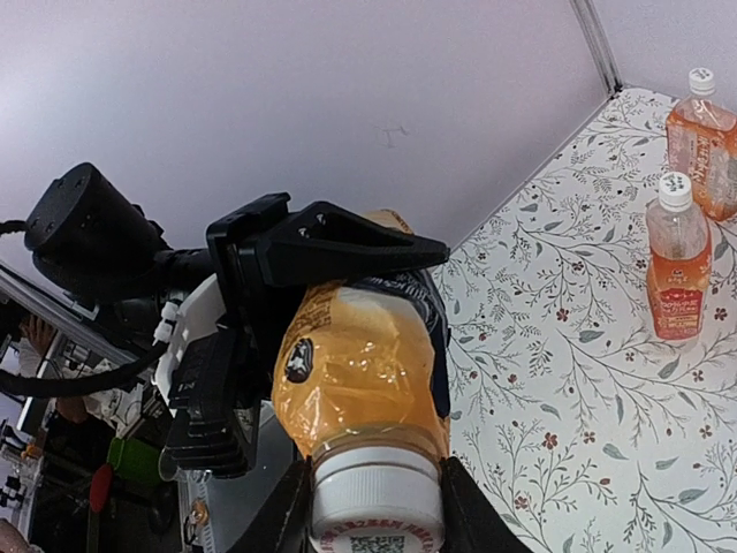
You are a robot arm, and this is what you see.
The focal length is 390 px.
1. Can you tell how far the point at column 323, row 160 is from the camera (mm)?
560 mm or so.
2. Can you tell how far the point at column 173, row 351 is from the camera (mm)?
129 mm or so.
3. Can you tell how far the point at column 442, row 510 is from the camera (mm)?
74 mm or so.
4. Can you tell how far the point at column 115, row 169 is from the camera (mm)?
456 mm or so.
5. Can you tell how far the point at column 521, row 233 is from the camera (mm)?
582 mm or so.
